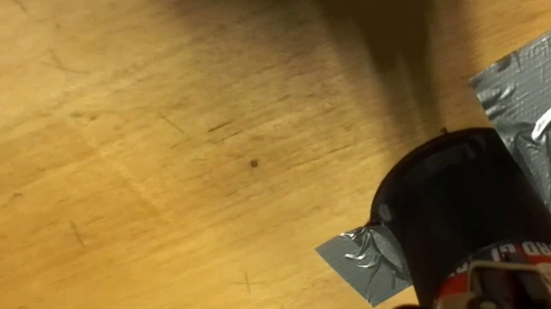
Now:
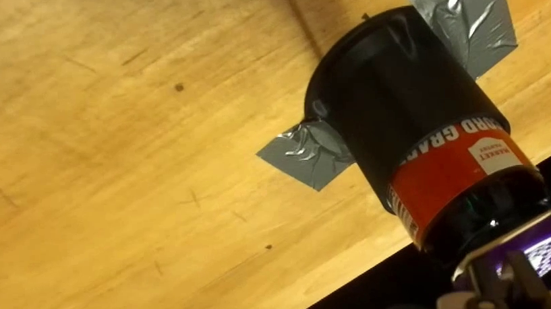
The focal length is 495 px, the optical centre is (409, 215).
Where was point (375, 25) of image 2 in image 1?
[453, 140]
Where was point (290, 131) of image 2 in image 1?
[353, 232]
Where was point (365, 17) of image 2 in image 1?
[444, 131]
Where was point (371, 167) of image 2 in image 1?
[421, 281]
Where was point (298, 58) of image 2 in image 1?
[371, 159]
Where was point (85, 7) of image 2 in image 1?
[188, 73]
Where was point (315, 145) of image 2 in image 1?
[377, 253]
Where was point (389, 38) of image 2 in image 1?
[464, 153]
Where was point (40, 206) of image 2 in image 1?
[104, 251]
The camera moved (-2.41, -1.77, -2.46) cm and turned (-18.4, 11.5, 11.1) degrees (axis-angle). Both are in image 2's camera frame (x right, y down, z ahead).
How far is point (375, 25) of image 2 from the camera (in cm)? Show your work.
Match in image 1: (453, 140)
Lens distortion: small
With the camera's turn undone = (453, 140) rotated by (18.4, -11.5, -11.1) degrees = (318, -36)
Disparity in y = -36 - 25 = -61 px
Pixels from centre = -36 - 215 = -251 px
Depth = (focal length * move down - pixels from centre * move ahead) / disparity = (495 * (-1.77) - (-251) * (-2.46)) / (-61) = (-876.15 - 617.46) / (-61) = -1493.61 / (-61) = 24.5 cm
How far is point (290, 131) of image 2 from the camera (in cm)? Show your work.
Match in image 1: (353, 232)
Lens distortion: small
With the camera's turn undone = (353, 232) rotated by (18.4, -11.5, -11.1) degrees = (233, 89)
Disparity in x = 233 - 290 = -57 px
Pixels from centre = 233 - 409 = -176 px
Depth = (focal length * move right - pixels from centre * move ahead) / disparity = (495 * (-2.41) - (-176) * (-2.46)) / (-57) = (-1192.95 - 432.96) / (-57) = -1625.91 / (-57) = 28.5 cm
